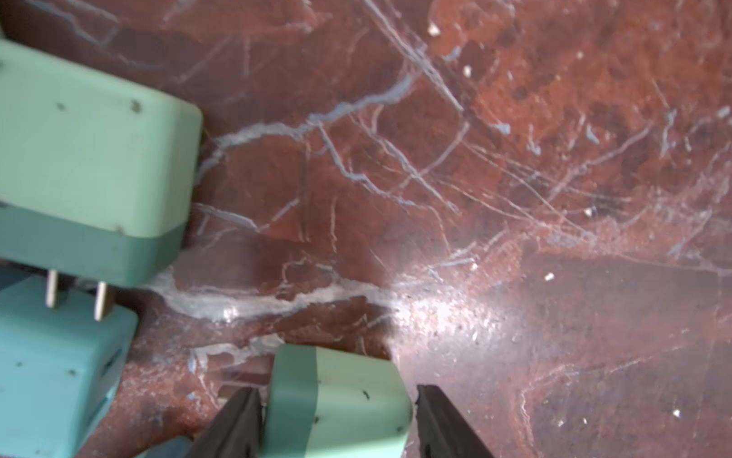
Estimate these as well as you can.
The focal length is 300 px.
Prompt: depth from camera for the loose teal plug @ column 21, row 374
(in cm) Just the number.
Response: 7.0

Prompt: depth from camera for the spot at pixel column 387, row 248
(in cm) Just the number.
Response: 10.8

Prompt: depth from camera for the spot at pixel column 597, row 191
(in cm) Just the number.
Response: 11.7

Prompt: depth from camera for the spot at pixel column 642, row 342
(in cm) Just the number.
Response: 13.8

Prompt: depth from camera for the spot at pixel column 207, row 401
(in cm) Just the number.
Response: 11.0

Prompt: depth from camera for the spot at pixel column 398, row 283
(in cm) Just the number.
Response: 11.2

